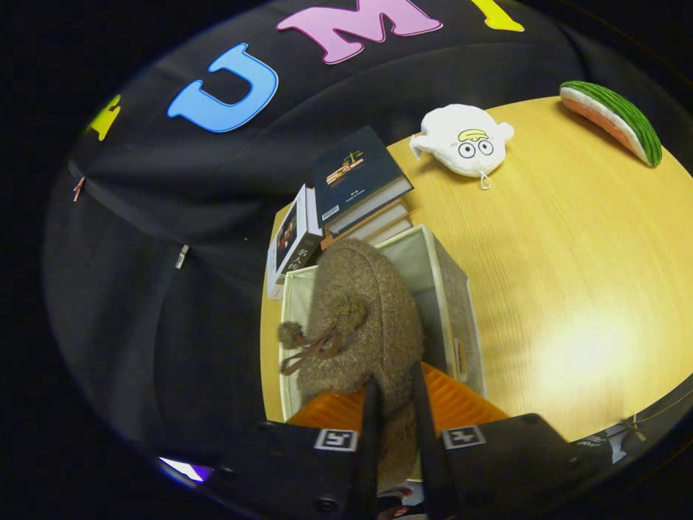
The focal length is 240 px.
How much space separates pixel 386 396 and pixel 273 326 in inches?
21.04

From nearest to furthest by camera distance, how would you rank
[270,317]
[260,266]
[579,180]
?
[579,180], [270,317], [260,266]

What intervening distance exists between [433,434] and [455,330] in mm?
117

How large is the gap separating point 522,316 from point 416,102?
67.3 centimetres

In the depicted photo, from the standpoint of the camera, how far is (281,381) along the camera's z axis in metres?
0.22

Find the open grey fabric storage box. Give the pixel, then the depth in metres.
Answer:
(441, 290), 0.166 metres

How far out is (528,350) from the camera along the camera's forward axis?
222 millimetres

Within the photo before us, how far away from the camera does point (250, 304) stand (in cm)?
91.6

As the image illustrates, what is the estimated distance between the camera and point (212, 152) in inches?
24.69

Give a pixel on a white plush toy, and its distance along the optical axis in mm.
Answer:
[463,141], 321 mm

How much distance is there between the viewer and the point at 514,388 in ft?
0.69

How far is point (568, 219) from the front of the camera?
0.788ft

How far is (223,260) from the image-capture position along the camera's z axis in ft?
3.09

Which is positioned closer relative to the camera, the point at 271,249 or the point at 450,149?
the point at 450,149

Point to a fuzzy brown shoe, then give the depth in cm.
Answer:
[358,320], 13.2 cm

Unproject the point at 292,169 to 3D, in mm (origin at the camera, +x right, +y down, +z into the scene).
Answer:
(-189, -335, 727)

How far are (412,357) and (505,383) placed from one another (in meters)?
0.22

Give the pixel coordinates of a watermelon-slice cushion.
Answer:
(612,119)

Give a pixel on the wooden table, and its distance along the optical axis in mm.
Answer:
(580, 277), 204 mm

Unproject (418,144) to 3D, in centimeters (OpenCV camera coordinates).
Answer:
(11.6, -23.8, 36.7)

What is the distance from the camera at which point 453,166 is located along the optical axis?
1.176 ft

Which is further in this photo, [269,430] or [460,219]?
[460,219]
